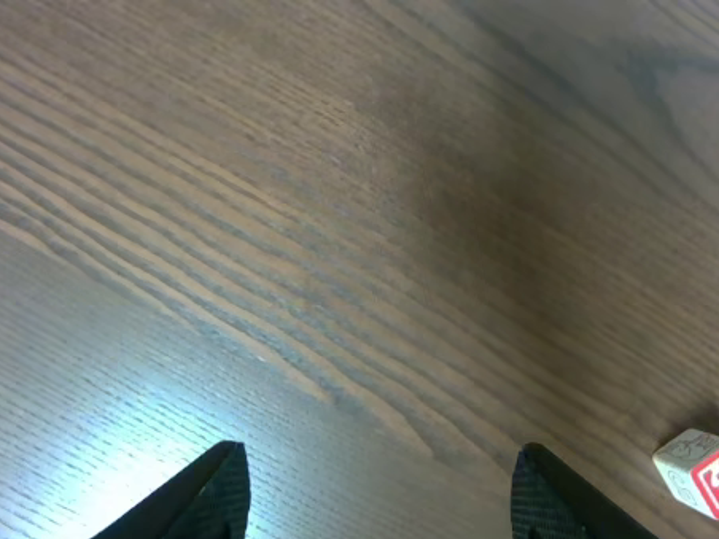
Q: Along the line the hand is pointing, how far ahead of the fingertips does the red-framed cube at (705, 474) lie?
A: 11.9 centimetres
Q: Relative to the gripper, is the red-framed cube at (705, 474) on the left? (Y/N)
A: N
